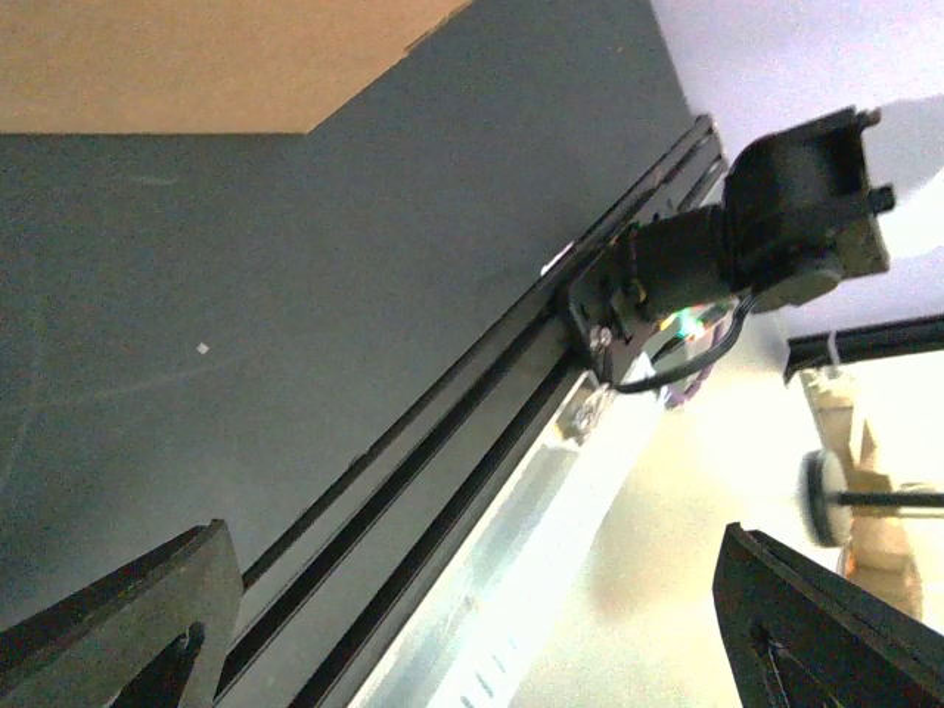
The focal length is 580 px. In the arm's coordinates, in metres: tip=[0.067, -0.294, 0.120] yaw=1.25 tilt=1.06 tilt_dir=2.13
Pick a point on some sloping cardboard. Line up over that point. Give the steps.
Sloping cardboard: at (86, 65)
Going straight down, the gripper lands at: (187, 543)
Error right in the image ≈ -0.056 m
Error up in the image ≈ 0.108 m
Image right, in the arm's axes = (cos(yaw), sin(yaw)) = (cos(1.25), sin(1.25)) = (0.315, 0.949)
Image up, in the arm's axes = (-sin(yaw), cos(yaw)) = (-0.949, 0.315)
Move = error right × image right + error up × image up = -0.056 × (0.315, 0.949) + 0.108 × (-0.949, 0.315) = (-0.120, -0.019) m
Target = tip + move = (0.067, -0.294) + (-0.120, -0.019) = (-0.053, -0.313) m
Length of the move = √((-0.120)² + (-0.019)²) = 0.121 m
Lined up to begin with (within 0.02 m)? 0.121 ≥ 0.02, so no
